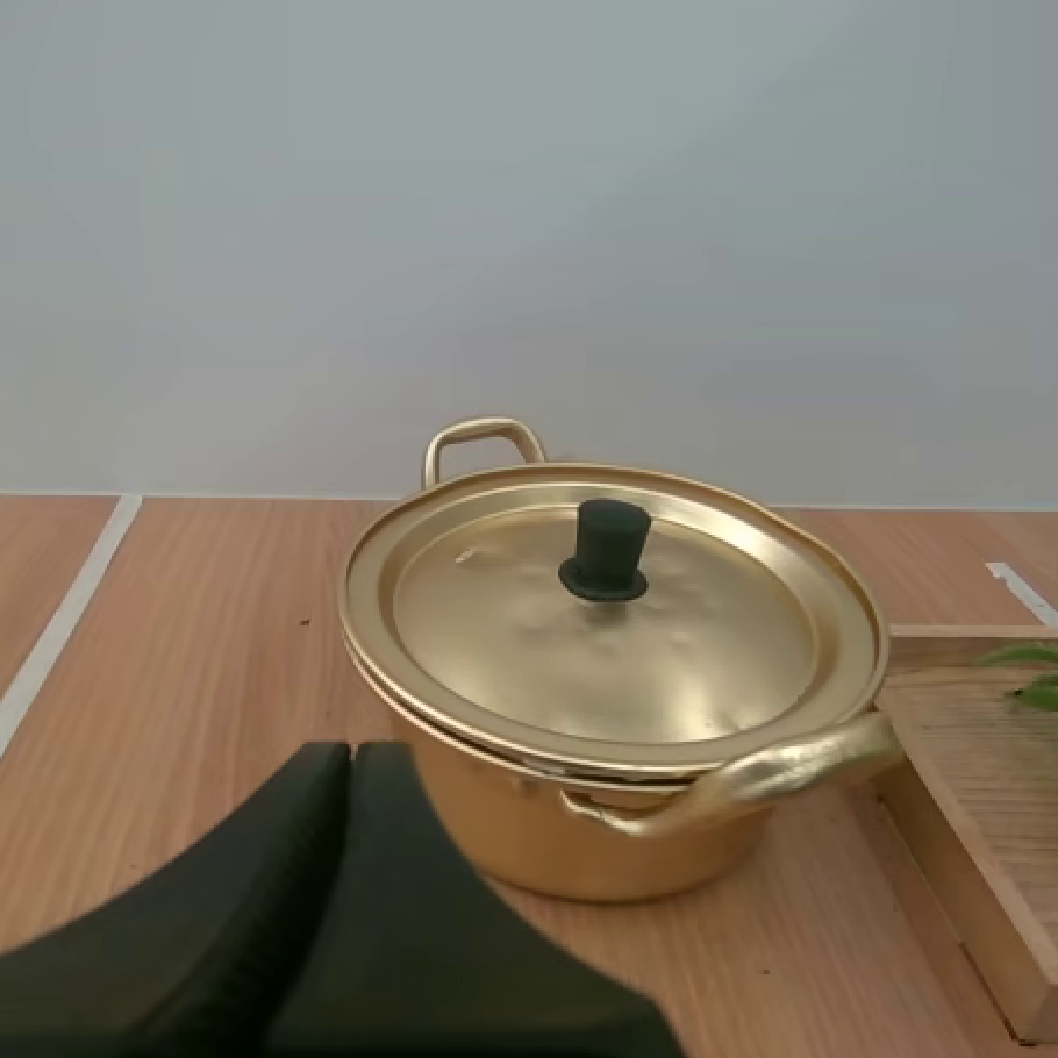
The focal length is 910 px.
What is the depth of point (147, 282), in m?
0.436
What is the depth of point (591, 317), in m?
0.451
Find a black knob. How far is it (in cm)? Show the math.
Location: (605, 549)
Endpoints: (602, 601), (606, 499)
Span in pixels = √((606 − 602)² + (601 − 499)²) = 102 px
True span ≈ 3.2 cm
Distance from the camera = focal length × true span / span in pixels = 910 × 3.2 / 102 = 28.5 cm
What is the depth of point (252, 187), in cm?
41.6
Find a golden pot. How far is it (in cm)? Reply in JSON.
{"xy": [612, 675], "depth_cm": 25.5}
